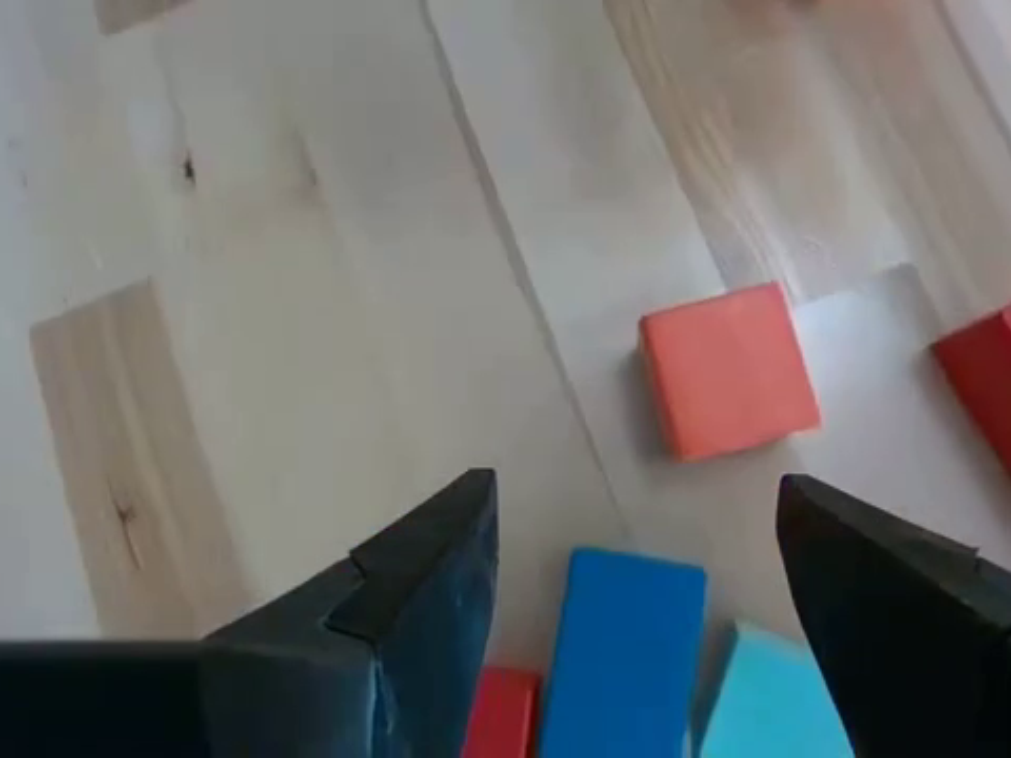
* **the orange block near (734, 396) physical width:** 2.9 cm
* **Euclidean the orange block near (734, 396)–the light blue block near (771, 716):** 6.5 cm
